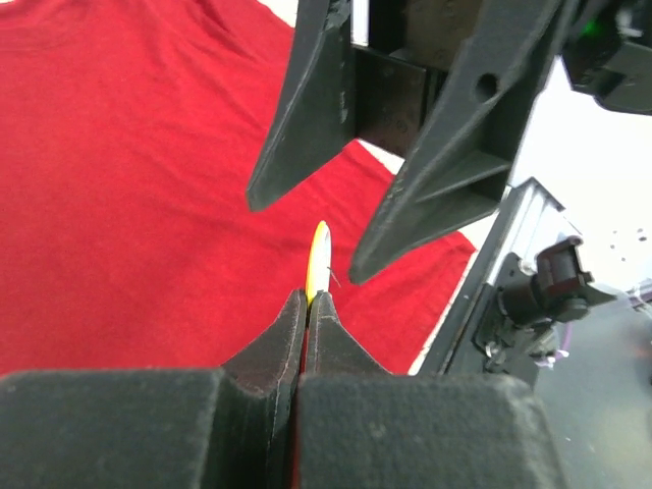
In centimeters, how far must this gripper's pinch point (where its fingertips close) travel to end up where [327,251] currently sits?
1.9

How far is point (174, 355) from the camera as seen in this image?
356mm

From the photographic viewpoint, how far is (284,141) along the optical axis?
0.179 metres

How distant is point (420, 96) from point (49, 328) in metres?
0.331

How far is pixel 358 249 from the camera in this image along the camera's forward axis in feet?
0.487

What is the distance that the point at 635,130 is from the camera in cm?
63.3

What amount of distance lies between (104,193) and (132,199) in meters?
0.026

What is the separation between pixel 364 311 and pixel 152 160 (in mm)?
288

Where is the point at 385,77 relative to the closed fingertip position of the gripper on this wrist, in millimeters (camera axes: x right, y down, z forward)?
(33, -100, 38)

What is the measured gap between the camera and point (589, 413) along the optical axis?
1.882ft

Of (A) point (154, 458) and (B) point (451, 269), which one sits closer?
(A) point (154, 458)

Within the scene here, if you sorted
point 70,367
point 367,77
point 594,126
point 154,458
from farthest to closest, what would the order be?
point 594,126 → point 70,367 → point 367,77 → point 154,458

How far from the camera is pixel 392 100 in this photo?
0.192m

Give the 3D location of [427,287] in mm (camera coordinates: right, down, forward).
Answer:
(130, 51, 528)

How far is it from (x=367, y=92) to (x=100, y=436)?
19.8 cm

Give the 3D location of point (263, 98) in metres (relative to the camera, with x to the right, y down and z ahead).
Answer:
(-0.088, -0.203, 0.534)

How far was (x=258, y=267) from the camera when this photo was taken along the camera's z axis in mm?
429

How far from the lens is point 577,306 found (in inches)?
18.32

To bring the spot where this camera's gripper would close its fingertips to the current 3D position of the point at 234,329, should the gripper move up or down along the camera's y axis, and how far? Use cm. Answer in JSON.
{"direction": "down", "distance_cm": 6.0}

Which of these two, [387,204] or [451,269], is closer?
[387,204]

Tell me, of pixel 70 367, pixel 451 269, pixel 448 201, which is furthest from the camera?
pixel 451 269

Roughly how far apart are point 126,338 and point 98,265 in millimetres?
72

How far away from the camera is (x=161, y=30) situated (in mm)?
497

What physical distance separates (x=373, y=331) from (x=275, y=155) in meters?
0.325

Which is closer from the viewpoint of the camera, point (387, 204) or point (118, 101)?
point (387, 204)

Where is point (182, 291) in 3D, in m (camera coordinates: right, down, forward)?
(-0.140, 0.041, 0.382)

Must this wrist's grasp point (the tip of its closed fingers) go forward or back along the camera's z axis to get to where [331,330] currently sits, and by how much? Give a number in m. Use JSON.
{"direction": "back", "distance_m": 0.047}
